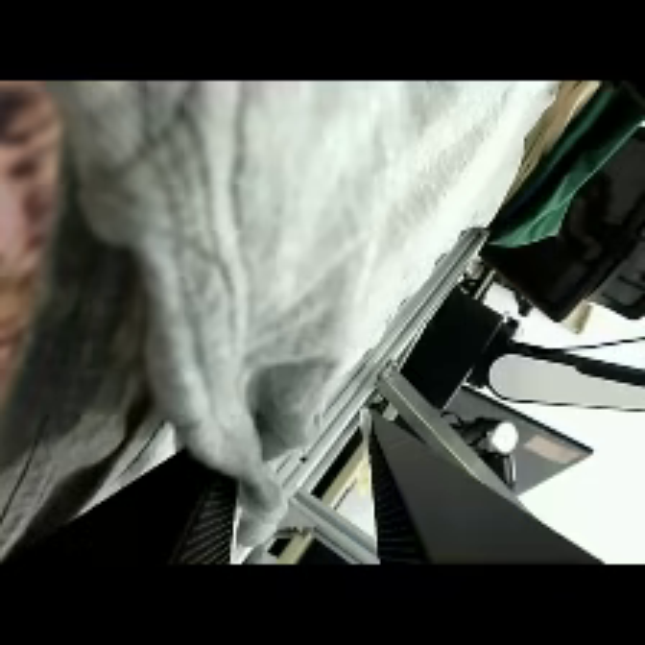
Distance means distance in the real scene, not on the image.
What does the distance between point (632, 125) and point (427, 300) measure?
0.329 metres

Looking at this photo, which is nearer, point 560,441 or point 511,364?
point 511,364

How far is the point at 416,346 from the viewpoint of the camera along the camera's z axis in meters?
0.822

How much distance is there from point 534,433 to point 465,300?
1.006 meters

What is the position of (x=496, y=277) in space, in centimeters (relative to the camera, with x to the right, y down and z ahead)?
(87.9, -25.0, 310.3)

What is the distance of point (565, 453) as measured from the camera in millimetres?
1723

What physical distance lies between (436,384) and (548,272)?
39.37 inches

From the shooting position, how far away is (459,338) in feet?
2.599

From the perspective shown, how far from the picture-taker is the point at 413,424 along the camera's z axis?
2.136 ft

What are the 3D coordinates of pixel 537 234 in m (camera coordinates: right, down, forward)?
(0.347, -0.145, 1.016)

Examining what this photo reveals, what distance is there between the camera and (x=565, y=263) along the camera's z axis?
167.6 centimetres

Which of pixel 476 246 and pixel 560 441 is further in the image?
pixel 560 441

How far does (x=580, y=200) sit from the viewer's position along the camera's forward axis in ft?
5.381

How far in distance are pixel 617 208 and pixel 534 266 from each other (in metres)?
0.230

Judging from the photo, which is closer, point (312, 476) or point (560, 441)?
point (312, 476)

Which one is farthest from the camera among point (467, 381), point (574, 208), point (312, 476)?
point (574, 208)

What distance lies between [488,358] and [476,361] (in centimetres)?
1.5

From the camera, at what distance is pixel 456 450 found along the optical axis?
642 mm

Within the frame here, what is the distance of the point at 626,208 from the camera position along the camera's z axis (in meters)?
1.587

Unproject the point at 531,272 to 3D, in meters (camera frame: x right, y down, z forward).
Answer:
(0.575, -0.153, 1.723)

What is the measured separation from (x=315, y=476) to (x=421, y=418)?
11.7 cm

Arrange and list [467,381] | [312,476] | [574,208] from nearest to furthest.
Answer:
[312,476], [467,381], [574,208]

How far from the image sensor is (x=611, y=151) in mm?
848
